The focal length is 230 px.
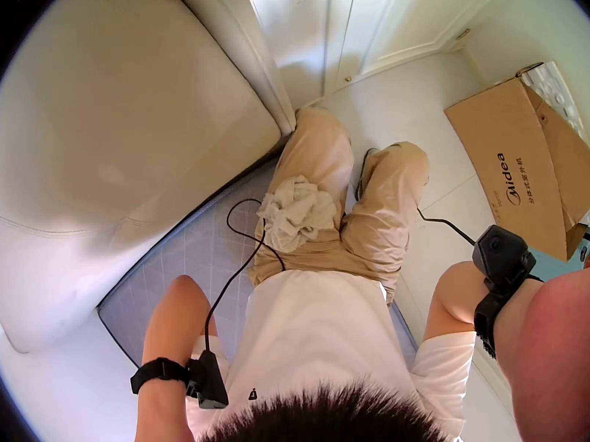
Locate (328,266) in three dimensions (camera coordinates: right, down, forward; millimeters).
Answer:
(81, 112, 546)

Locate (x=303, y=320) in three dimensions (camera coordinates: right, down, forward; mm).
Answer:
(14, 185, 395)

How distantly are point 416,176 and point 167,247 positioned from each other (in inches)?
31.87

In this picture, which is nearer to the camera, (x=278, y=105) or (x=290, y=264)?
(x=278, y=105)

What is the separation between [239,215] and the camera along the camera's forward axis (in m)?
0.681

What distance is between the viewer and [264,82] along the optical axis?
0.278 metres

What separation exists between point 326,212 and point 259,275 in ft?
0.761

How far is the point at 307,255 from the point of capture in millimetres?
549

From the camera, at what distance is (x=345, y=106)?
3.194 feet

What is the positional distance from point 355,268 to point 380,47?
793mm

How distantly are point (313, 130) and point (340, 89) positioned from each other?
0.635 m

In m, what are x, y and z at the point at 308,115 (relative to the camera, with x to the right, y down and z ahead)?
(0.028, -0.248, 0.490)

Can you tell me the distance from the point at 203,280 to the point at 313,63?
81.7cm

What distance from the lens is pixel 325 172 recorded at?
0.505 metres

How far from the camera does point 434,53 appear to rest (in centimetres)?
71.1

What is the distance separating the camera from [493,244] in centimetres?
9.4

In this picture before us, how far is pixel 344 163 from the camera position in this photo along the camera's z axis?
521 millimetres

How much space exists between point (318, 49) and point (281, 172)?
406mm

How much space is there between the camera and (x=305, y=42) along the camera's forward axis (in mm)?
469
